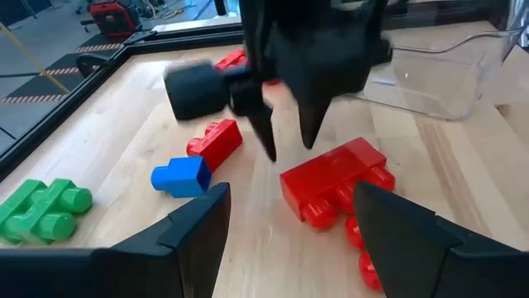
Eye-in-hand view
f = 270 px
What's the grasp width for the small blue block @ (183,178) (centimetres)? Round it. Don't use digits.

Four centimetres.

Which one's further back, the red block @ (221,141) or the small blue block @ (183,178)?

The red block.

How far off is the small blue block @ (183,178) from the long green block @ (39,209) (centimetres)? Round it. Don't use digits.

Fifteen centimetres.

Tell me how far into the scene the long green block @ (39,209) sits, measured from the camera. I need it in centimetres. Round it. Don't use digits.

Twenty-seven centimetres.

